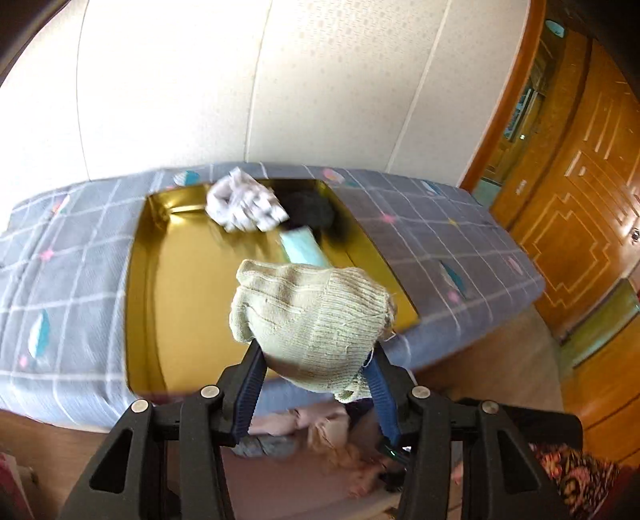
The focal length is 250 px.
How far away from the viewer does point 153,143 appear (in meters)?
0.358

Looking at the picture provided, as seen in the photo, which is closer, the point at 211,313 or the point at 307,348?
the point at 307,348

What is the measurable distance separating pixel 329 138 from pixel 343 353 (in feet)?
1.701

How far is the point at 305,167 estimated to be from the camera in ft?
1.702

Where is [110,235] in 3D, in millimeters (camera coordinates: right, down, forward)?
(-320, -66, 282)

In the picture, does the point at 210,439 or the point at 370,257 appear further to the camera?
the point at 370,257

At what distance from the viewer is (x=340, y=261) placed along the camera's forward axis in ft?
1.125

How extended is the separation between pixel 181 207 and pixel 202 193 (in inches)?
1.64

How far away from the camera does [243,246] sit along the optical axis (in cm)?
32.9

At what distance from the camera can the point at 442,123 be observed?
51.1cm

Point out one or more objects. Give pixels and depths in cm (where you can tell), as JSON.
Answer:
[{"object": "shiny gold metal tray", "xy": [187, 296], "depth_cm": 25.7}, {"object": "grey checked bed cover", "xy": [431, 240]}]

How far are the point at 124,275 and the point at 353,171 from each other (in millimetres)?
527

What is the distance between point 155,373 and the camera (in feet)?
0.623

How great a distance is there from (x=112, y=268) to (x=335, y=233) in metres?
0.329

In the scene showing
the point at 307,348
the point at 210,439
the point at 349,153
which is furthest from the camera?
the point at 349,153

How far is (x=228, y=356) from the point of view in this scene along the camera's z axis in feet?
0.739

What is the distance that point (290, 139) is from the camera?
1.521 ft

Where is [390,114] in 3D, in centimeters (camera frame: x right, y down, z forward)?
(17.9, -38.7, 46.9)
